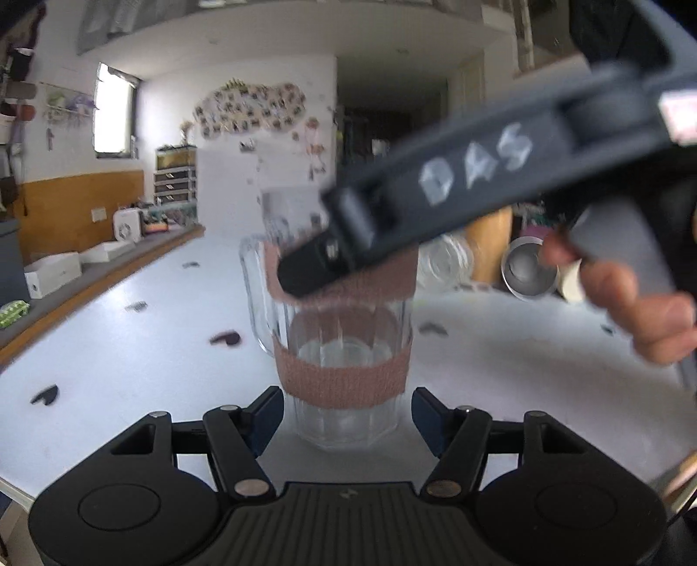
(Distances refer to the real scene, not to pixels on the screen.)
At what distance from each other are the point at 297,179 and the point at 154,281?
2179 millimetres

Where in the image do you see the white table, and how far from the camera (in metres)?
[130, 357], 0.225 metres

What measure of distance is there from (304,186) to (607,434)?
2.50 metres

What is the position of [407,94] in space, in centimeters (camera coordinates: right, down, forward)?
(65.7, -243.6, 290.5)

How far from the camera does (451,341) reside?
0.920ft

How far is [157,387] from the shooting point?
7.70 inches

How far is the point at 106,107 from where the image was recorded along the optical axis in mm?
1531

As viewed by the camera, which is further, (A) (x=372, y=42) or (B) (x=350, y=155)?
(B) (x=350, y=155)

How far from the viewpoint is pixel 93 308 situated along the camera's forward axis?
1.013 ft

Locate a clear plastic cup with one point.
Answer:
(343, 348)

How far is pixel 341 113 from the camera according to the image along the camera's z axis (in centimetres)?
366.7

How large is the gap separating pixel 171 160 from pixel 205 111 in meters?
0.49

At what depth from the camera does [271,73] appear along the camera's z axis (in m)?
1.96

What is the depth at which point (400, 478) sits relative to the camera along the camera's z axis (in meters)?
0.15

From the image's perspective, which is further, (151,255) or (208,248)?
(151,255)

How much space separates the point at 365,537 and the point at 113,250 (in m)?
1.89

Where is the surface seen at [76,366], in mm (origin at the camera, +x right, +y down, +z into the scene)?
(-227, 41, 201)

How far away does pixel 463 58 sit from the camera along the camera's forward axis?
5.620 feet

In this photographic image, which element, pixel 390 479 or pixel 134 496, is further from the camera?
pixel 390 479

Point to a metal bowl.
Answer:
(529,270)
